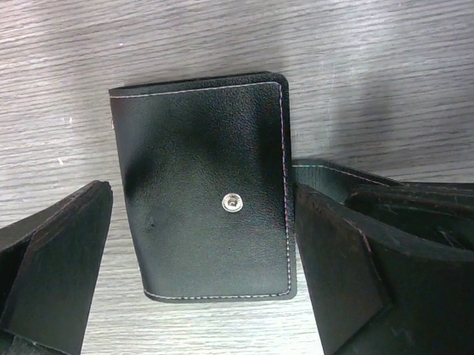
Input: width of the black card holder, in mm? Leave out the unit.
Output: 74
Input: What is the depth value of the black card holder, in mm? Leave out the unit.
Output: 139
